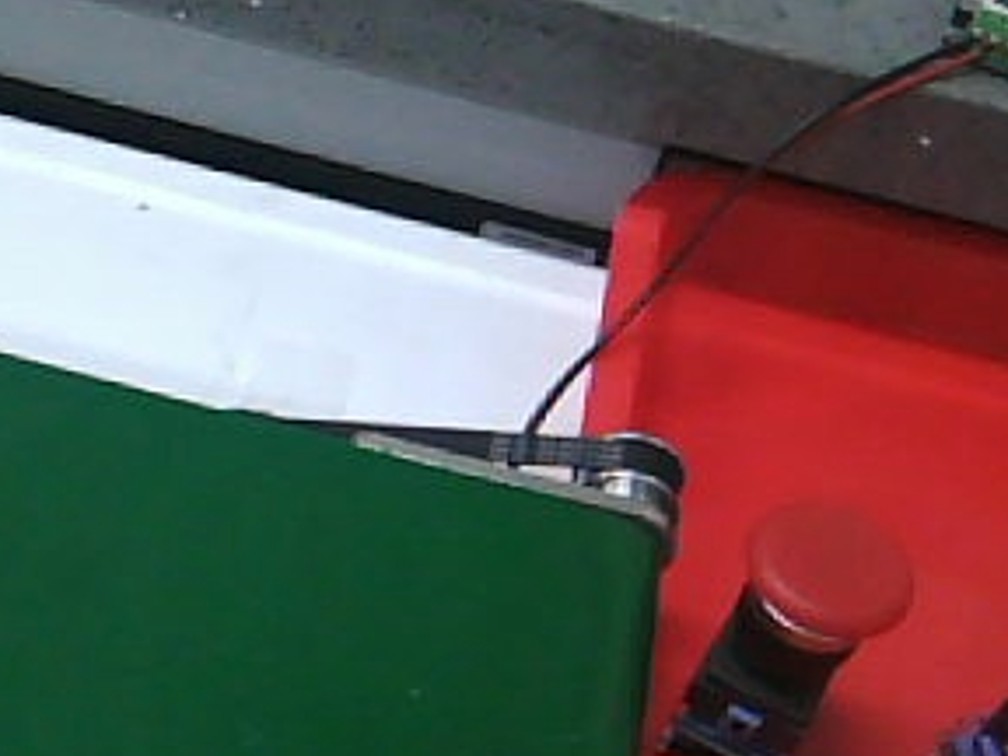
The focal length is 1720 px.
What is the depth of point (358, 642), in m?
0.373
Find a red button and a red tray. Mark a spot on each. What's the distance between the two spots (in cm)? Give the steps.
Red button: at (827, 565), depth ≈ 38.8 cm
Red tray: at (841, 337), depth ≈ 54.4 cm
Offset across the image ≈ 9.3 cm
Depth offset = 54.4 - 38.8 = 15.6 cm
Straight-line distance = √(offset across the image² + depth offset²) = √(9.3² + 15.6²) = 18.2 cm
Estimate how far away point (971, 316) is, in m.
0.533
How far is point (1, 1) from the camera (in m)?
0.541
